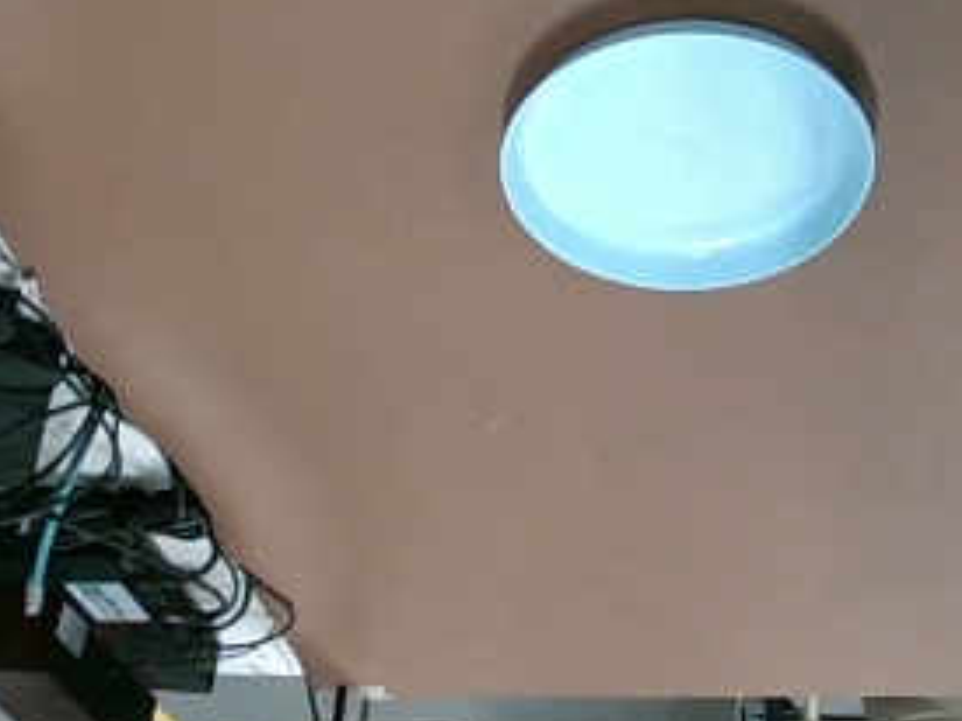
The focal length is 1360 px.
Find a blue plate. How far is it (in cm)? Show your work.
Pixel: (690, 159)
Opposite edges: (501, 155), (872, 155)
Size in pixels = 872 - 501 = 371 px
Physical size ≈ 18.6 cm
Depth = focal length × physical size / size in pixels = 1360 × 18.6 / 371 = 68.2 cm
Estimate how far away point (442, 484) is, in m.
1.015
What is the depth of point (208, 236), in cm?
79.3
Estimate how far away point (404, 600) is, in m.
1.195
